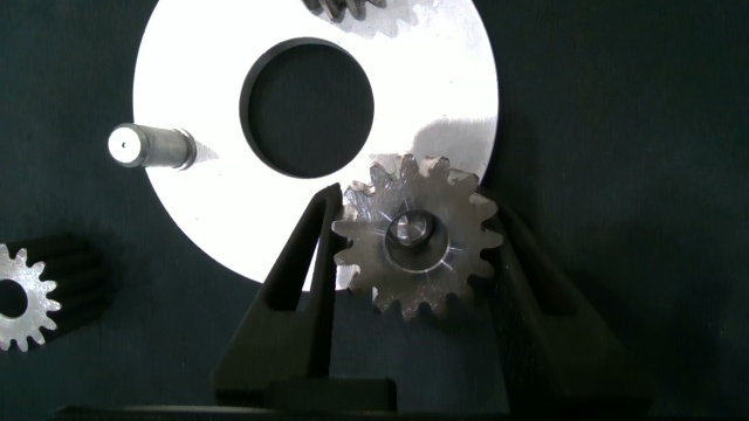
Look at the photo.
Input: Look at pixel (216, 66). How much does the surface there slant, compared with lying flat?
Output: around 0°
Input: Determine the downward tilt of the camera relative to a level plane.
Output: around 81°
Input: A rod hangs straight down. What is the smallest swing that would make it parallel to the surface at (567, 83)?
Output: around 90°
